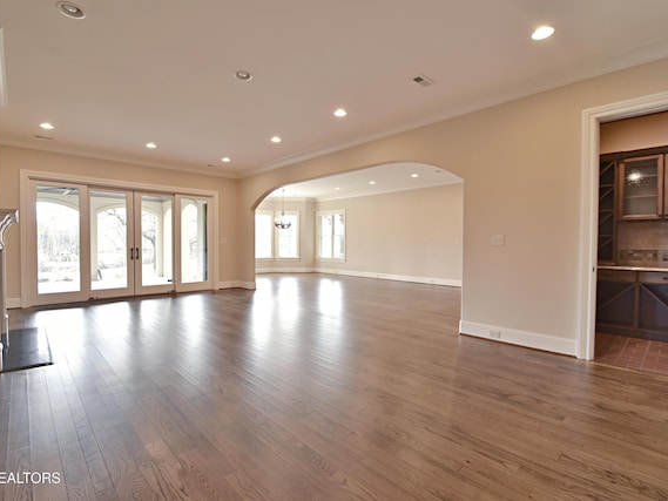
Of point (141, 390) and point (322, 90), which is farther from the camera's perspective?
point (322, 90)

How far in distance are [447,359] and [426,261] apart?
21.8ft

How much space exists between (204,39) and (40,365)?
3.46 m

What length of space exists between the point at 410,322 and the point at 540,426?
2.91 m

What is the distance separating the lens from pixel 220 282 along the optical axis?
28.4 ft

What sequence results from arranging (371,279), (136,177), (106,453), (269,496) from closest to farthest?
(269,496), (106,453), (136,177), (371,279)

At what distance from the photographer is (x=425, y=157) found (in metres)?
4.81

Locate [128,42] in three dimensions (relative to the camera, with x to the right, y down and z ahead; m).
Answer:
(-1.85, -1.87, 2.98)

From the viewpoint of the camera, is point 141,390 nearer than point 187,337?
Yes

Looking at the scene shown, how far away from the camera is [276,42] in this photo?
299 cm

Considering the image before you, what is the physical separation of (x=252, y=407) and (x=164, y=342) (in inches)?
84.1

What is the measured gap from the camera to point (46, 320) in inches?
199

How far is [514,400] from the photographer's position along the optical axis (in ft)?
8.60

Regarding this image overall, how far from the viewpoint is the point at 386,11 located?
2.58 metres

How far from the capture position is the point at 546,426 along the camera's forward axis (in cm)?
225

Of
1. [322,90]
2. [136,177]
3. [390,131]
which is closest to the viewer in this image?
[322,90]

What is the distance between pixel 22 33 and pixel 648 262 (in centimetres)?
754

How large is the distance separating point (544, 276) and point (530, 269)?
0.16 meters

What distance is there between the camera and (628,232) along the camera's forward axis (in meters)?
4.80

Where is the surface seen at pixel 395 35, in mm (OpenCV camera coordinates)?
(525, -1853, 2891)

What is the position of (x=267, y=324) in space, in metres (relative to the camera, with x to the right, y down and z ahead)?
(-0.99, 1.10, 4.95)

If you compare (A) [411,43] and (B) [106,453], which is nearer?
(B) [106,453]

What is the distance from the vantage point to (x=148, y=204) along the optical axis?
24.7 ft
